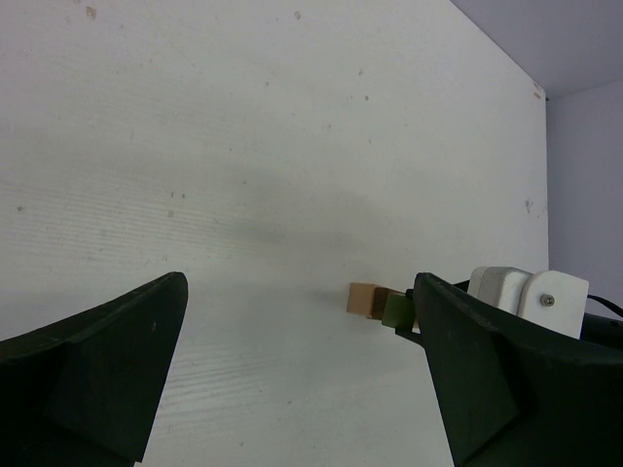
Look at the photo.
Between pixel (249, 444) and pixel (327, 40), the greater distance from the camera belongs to pixel (327, 40).
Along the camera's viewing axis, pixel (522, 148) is 68 cm out.
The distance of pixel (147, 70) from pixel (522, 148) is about 64 cm.
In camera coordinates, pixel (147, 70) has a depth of 26 cm.
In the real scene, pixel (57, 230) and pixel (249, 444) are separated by 21 cm, point to point.
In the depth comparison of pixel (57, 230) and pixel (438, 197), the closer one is pixel (57, 230).
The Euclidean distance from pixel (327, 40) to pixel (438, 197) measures 24 cm.
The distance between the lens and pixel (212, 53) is 29 cm.
